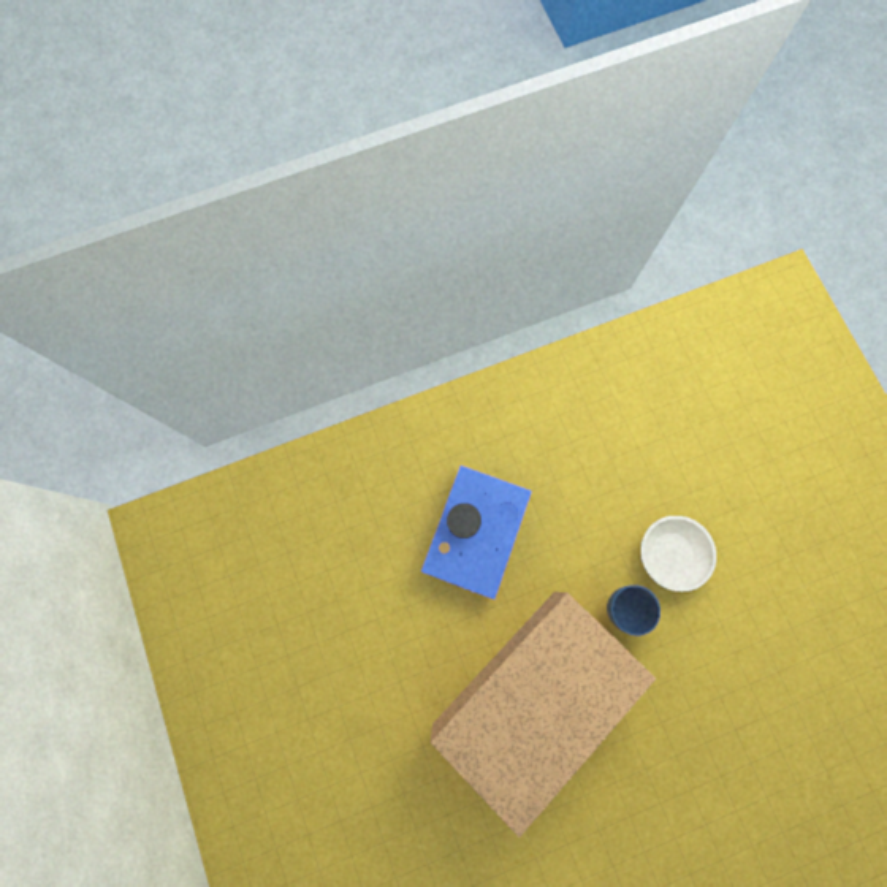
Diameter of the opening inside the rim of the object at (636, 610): 6 cm
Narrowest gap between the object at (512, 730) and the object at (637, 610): 2 cm
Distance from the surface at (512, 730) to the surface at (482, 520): 28 cm
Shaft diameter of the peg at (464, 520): 5 cm
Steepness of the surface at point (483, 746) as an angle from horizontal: 0 degrees
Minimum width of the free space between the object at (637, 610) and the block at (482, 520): 16 cm
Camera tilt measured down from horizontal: 77 degrees
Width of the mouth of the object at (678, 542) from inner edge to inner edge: 10 cm
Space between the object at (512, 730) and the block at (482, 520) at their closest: 6 cm
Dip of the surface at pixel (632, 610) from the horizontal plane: 0 degrees
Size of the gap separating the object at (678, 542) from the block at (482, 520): 18 cm
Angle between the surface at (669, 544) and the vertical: 90 degrees
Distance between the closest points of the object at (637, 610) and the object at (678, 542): 2 cm
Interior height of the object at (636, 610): 5 cm
